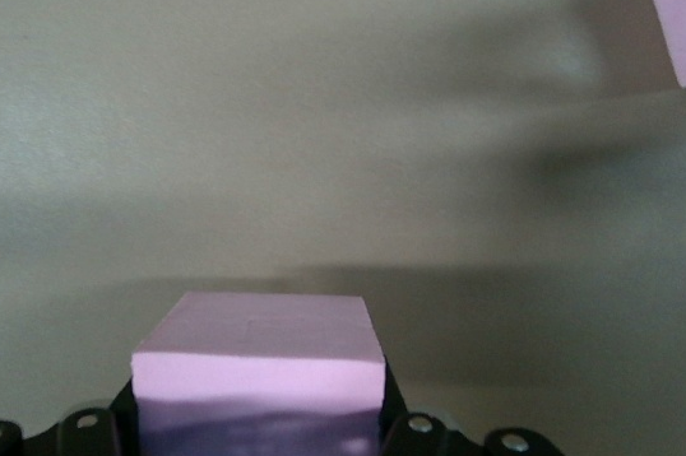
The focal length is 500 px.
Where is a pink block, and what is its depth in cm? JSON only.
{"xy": [259, 389], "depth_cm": 11.8}
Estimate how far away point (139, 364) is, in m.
0.120
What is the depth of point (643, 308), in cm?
24.3
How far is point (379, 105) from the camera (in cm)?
23.6
